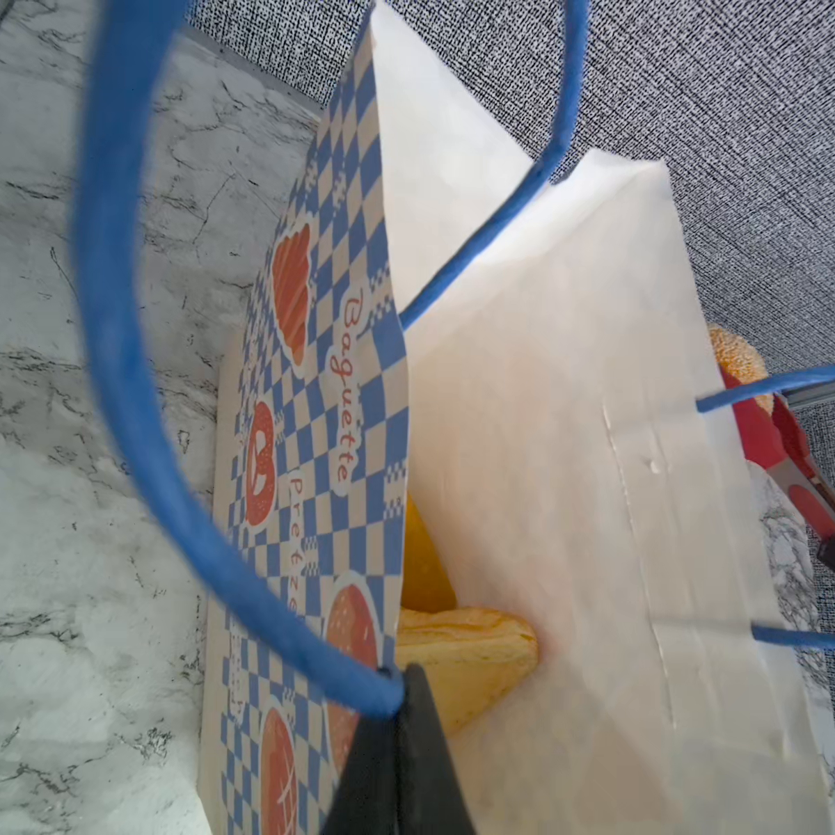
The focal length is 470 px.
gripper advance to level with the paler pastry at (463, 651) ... 9 cm
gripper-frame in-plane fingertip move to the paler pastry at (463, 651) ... Right: 4 cm, then down: 9 cm
